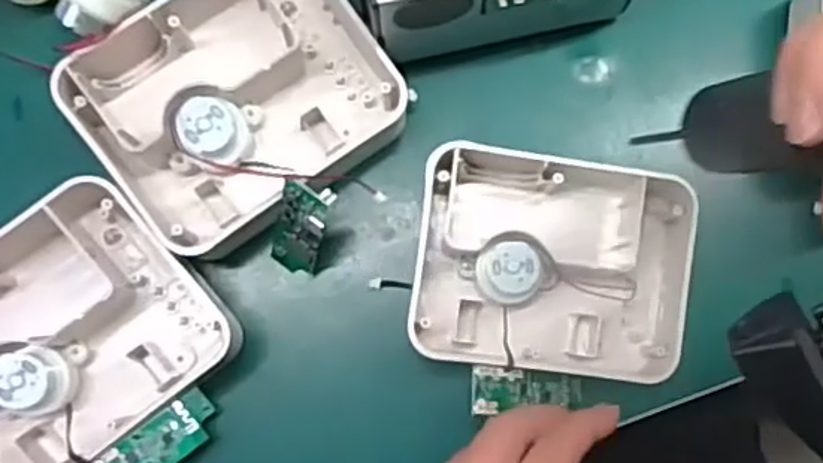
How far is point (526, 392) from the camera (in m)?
0.399
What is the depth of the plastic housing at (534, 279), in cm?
41.0
